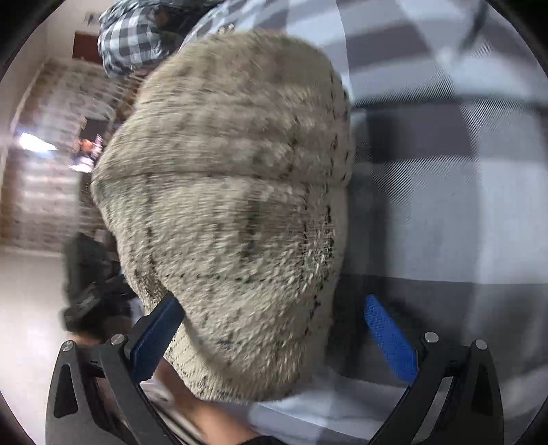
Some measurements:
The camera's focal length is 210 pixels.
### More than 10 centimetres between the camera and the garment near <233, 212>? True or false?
False

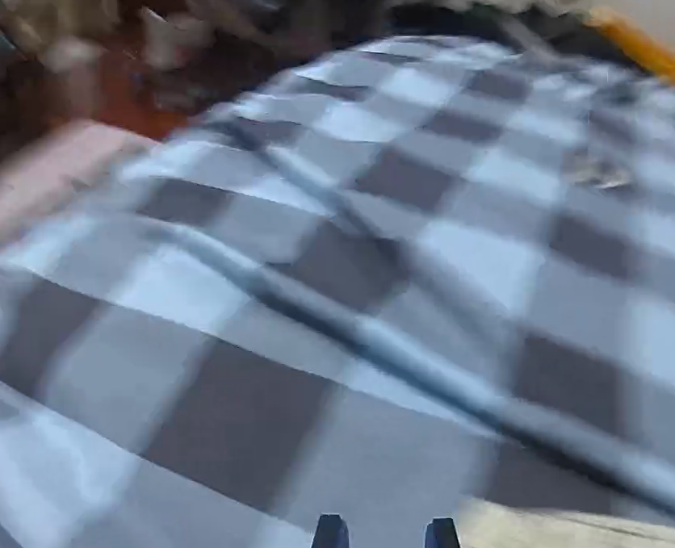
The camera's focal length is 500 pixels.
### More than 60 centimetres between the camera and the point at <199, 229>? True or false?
False

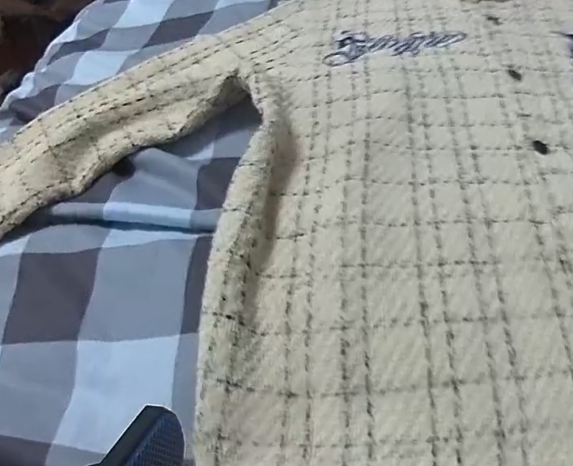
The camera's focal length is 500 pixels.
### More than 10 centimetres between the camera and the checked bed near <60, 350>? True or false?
True

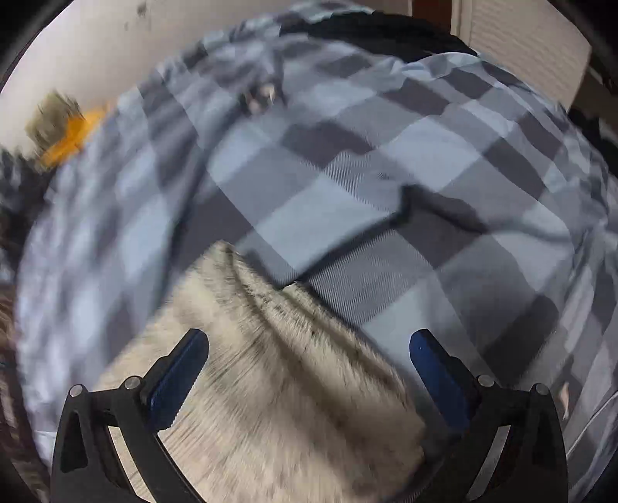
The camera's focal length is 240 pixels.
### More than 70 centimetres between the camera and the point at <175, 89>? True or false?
False

